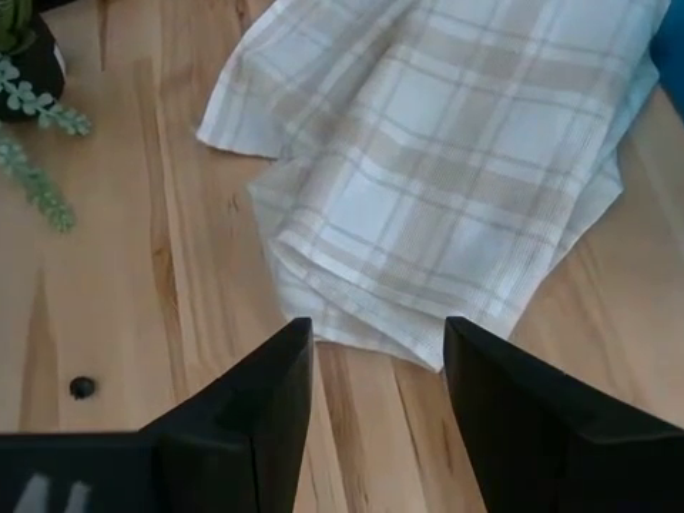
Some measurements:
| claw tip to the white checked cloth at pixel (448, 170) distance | 191 mm |
